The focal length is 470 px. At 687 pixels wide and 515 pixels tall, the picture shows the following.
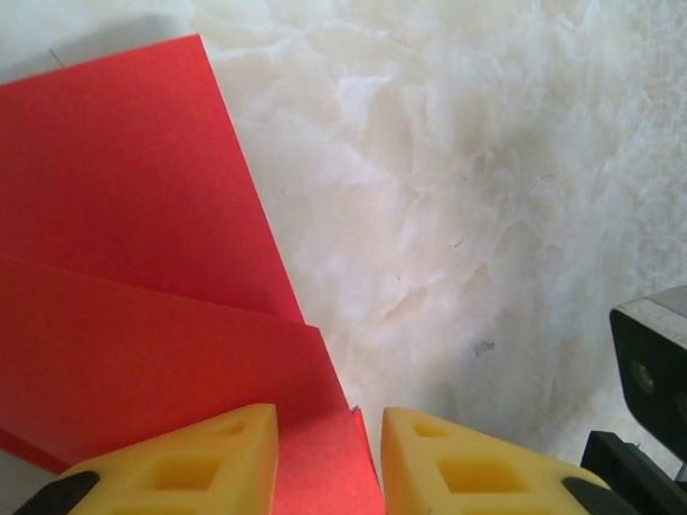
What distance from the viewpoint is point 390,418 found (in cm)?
8.5

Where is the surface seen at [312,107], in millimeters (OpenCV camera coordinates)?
(-8, -37, 114)

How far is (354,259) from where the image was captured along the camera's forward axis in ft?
0.419

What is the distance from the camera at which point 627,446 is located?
147 millimetres

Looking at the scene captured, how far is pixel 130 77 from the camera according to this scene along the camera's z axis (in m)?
0.077

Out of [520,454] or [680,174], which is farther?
[680,174]

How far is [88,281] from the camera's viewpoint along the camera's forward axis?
7.2cm

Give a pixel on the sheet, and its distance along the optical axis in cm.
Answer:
(123, 266), 8.0 cm

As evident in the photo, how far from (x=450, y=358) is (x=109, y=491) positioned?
0.124 meters

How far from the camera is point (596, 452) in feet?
0.496

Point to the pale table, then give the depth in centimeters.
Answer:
[489, 206], 17.5 centimeters

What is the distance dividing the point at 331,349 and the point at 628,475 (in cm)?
9.7

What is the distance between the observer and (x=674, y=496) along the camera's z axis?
0.128 metres

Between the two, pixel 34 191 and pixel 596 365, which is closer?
pixel 34 191

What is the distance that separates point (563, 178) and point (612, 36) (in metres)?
0.100

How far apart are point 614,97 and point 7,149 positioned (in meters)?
0.287

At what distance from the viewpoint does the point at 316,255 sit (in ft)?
0.388

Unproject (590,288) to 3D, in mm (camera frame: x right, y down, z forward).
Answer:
(131, 16, 250)

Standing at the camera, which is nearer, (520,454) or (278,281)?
(520,454)
